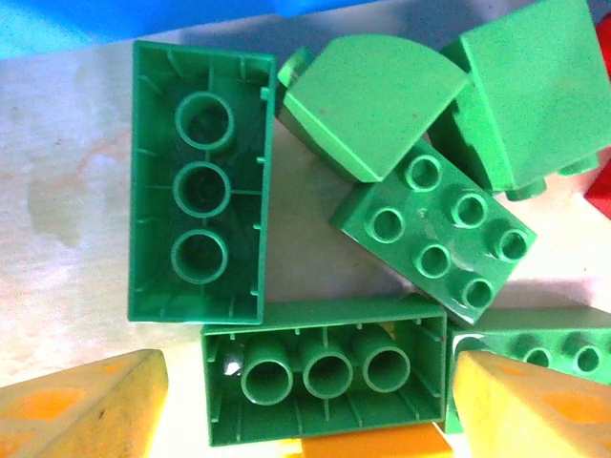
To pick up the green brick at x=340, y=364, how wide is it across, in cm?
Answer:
3.6 cm
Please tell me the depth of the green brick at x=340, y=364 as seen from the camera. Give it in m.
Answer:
0.104 m
